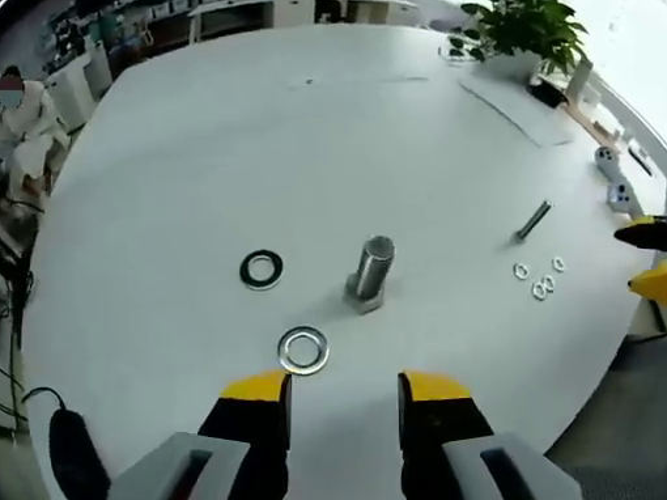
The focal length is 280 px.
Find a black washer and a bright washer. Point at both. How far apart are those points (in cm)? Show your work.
Black washer: at (260, 268), depth: about 22.0 cm
Bright washer: at (302, 351), depth: about 18.7 cm
Gap across the image: about 6.8 cm
Depth gap = 22.0 - 18.7 = 3.3 cm
Straight-line distance = sqrt(gap across the image^2 + depth gap^2) = sqrt(6.8^2 + 3.3^2) = 7.6 cm
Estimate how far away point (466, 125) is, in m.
0.380
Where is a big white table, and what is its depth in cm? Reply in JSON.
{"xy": [297, 144], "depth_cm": 31.0}
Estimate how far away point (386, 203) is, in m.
0.267
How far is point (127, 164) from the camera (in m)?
0.288
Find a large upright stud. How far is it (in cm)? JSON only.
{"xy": [369, 272], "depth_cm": 16.8}
